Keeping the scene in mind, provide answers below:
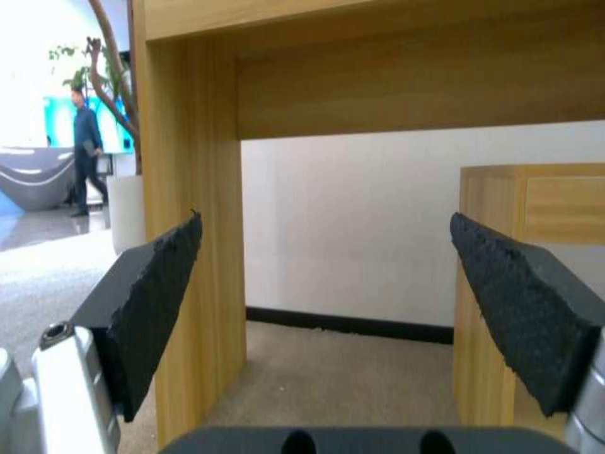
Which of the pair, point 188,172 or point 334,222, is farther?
point 334,222

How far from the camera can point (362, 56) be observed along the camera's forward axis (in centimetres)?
74.9

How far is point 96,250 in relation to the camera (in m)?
2.48

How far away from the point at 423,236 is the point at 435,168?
0.577 feet

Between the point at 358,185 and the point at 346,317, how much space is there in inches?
14.33

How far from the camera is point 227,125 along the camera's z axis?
0.85m

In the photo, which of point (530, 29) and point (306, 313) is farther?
point (306, 313)

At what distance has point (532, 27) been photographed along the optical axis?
25.40 inches

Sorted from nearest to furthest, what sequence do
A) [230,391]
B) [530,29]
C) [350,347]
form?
[530,29] → [230,391] → [350,347]

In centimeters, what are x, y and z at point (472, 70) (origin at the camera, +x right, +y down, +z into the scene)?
(38.3, -26.4, 68.9)

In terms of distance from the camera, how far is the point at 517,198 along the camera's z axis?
0.45 metres

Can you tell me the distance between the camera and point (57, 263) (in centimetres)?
210.9

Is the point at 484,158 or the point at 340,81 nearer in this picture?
the point at 340,81

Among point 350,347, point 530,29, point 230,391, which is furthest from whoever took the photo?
point 350,347

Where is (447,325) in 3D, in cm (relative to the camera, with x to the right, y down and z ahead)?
(48.8, 25.2, 103.7)

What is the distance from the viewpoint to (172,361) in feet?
2.14

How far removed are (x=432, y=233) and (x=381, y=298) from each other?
0.24 m

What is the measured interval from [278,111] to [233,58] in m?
0.17

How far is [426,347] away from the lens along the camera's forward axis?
39.92 inches

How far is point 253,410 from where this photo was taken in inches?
30.50

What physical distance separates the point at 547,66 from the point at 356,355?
746 mm

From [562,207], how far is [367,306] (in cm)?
72.5

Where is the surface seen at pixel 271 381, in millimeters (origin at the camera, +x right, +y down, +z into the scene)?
(-92, 334, 879)
